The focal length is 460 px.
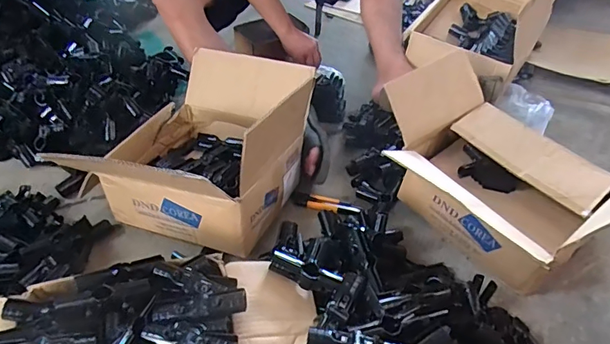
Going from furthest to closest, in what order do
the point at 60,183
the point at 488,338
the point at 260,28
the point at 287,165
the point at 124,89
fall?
the point at 260,28 > the point at 124,89 > the point at 60,183 > the point at 287,165 > the point at 488,338

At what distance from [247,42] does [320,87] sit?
358 mm

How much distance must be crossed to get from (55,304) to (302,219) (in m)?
0.51

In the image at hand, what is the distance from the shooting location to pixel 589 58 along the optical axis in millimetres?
1461

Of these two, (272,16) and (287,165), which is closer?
(287,165)

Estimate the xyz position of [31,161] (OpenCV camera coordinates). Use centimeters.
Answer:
(-65.2, -2.5, 108.6)

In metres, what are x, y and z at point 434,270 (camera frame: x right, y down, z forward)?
(0.238, 0.181, 0.838)

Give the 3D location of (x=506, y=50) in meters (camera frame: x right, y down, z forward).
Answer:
(0.547, -0.330, 1.243)

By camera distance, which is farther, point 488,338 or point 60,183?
point 60,183

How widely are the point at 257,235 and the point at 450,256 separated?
0.40 metres

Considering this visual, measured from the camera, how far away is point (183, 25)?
3.545 ft

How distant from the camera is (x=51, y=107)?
1.11 metres

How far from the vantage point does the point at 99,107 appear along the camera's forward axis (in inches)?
43.56

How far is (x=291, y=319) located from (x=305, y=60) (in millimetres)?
784

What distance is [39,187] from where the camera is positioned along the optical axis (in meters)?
1.03

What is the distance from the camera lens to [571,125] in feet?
4.10

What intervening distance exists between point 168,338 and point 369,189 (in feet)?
1.83

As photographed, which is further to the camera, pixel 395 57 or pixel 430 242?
pixel 395 57

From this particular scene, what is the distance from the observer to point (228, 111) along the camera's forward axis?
3.644 feet

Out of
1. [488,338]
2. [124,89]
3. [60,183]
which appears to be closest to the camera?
[488,338]

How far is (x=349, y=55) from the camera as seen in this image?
1.57m

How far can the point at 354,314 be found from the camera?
0.68 m
